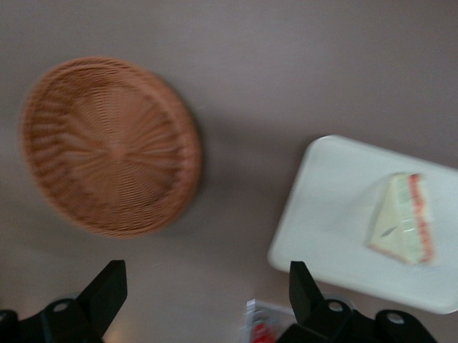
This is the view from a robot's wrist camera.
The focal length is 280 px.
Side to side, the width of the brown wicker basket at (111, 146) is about 292 millimetres.
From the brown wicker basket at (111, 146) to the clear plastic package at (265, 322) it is 447 millimetres.
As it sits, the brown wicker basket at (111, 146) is 57 millimetres tall.
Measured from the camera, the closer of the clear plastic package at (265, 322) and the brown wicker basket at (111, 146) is the brown wicker basket.
